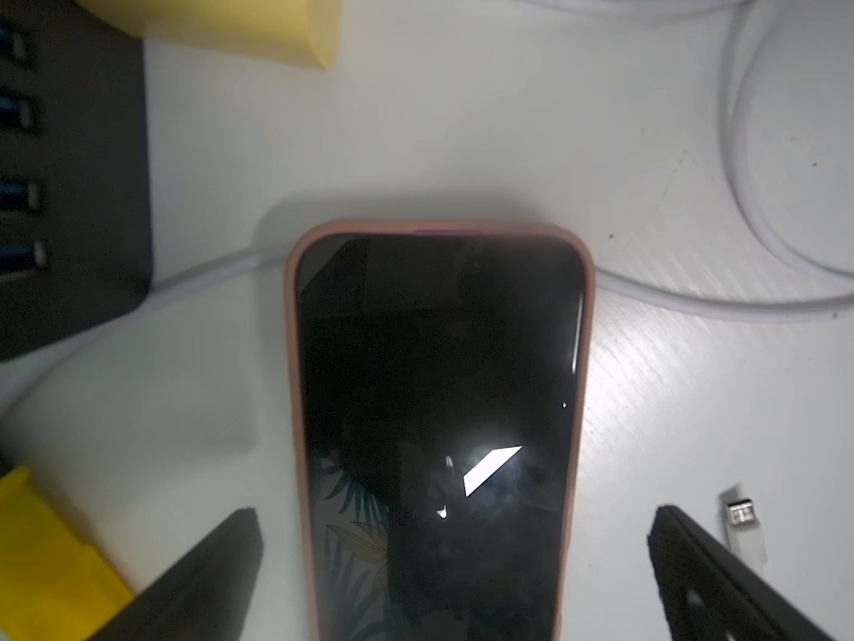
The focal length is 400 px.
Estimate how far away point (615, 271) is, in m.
0.113
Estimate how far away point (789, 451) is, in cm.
13.0
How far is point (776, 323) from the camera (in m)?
0.120
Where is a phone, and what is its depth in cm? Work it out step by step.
Pixel: (440, 317)
Opposite edges: (294, 438), (579, 438)
Size in pixels = 579 - 294 = 285 px
Physical size ~ 7.3 cm
Depth = focal length * physical size / size in pixels = 400 * 7.3 / 285 = 10.2 cm
